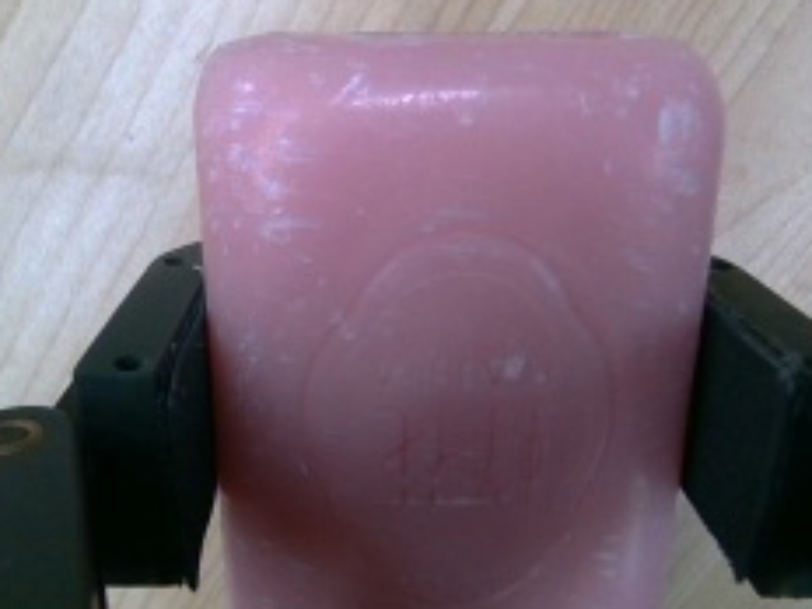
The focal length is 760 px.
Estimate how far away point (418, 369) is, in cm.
7.1
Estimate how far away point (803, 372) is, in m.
0.06
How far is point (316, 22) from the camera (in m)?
0.13
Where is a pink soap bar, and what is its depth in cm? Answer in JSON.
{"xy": [460, 180], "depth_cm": 6.6}
